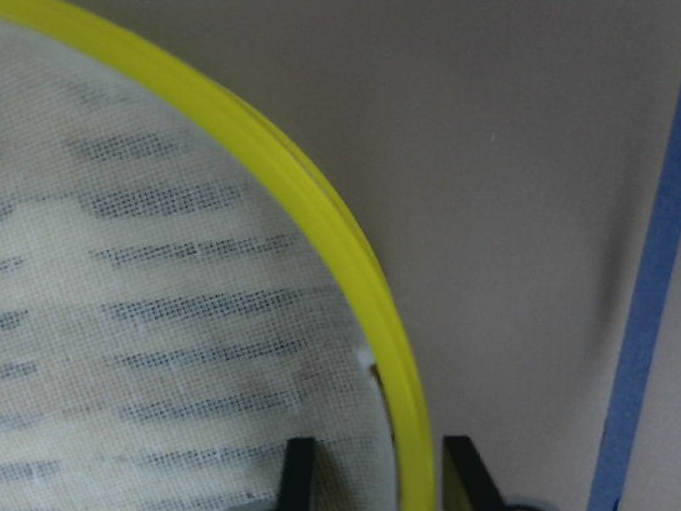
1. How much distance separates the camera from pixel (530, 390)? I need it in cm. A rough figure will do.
18
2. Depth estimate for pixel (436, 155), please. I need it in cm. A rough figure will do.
17
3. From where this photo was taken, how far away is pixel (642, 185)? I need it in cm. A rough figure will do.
17
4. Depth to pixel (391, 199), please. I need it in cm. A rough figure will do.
17
